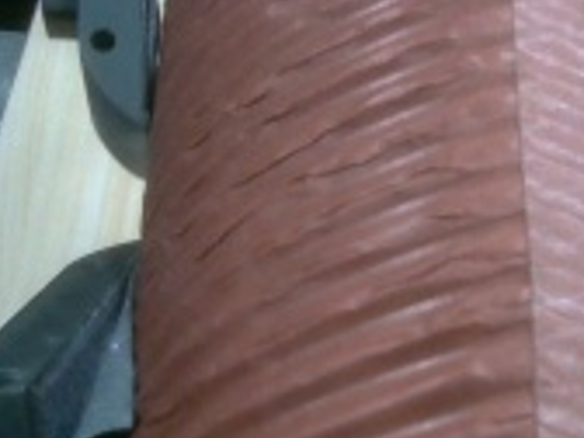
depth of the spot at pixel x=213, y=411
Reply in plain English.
In camera coordinates, the spot at pixel x=213, y=411 has a depth of 6.1cm.
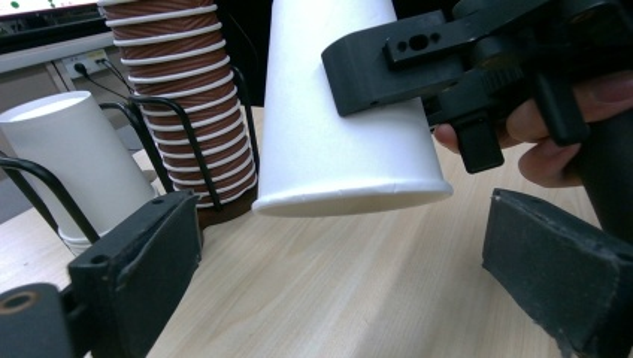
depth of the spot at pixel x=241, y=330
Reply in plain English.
In camera coordinates, the spot at pixel x=241, y=330 has a depth of 22.0cm.
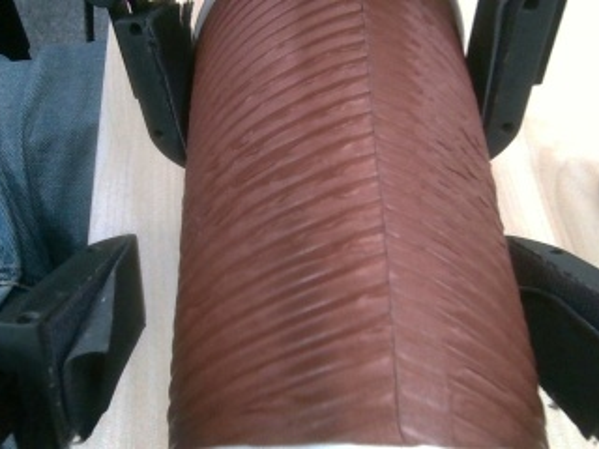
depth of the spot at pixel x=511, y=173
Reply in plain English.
In camera coordinates, the spot at pixel x=511, y=173 has a depth of 22.6cm.
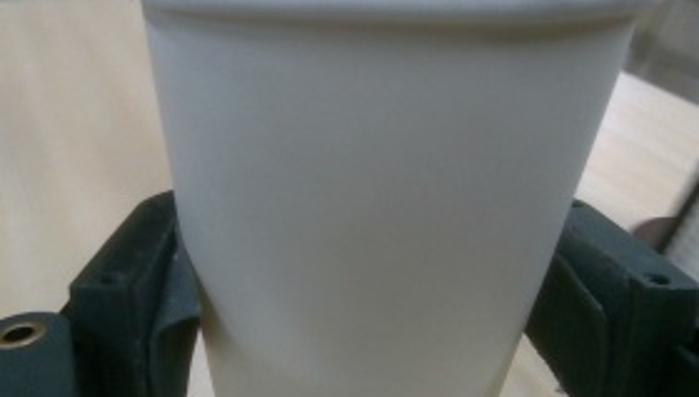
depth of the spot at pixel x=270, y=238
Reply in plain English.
In camera coordinates, the spot at pixel x=270, y=238 has a depth of 6.1cm.
